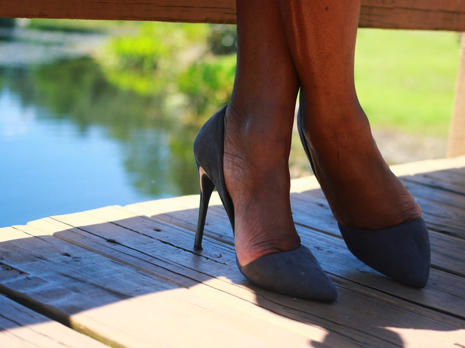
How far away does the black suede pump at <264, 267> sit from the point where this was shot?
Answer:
The black suede pump at <264, 267> is at a depth of 975 mm.
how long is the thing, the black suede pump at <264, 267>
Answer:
Based on the photo, the length of the black suede pump at <264, 267> is estimated at 230 mm.
